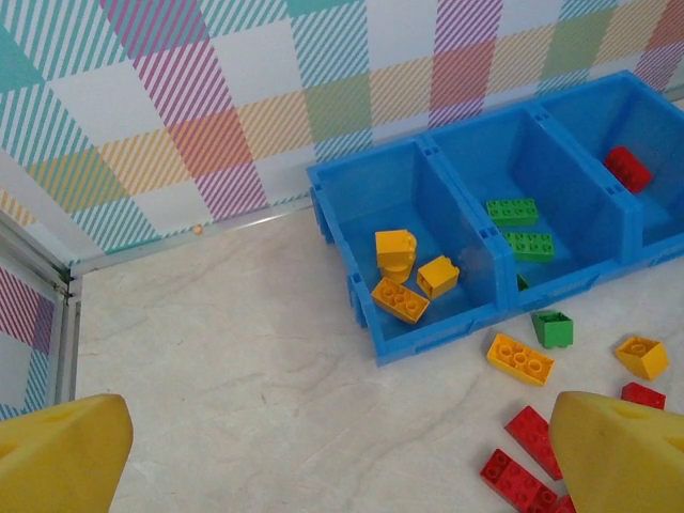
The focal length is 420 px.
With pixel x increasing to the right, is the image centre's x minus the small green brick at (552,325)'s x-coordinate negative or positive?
negative
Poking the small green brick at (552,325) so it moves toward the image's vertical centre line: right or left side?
right
